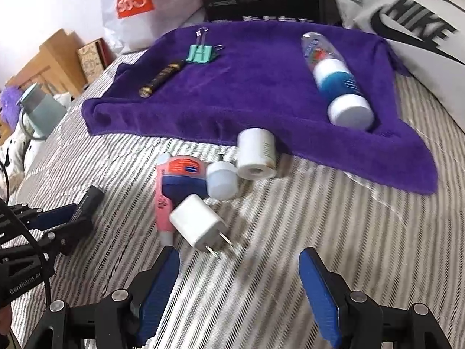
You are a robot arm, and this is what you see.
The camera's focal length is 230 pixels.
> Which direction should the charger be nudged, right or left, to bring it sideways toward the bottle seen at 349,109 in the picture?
Right.
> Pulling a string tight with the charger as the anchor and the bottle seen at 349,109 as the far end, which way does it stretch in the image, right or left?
Right.
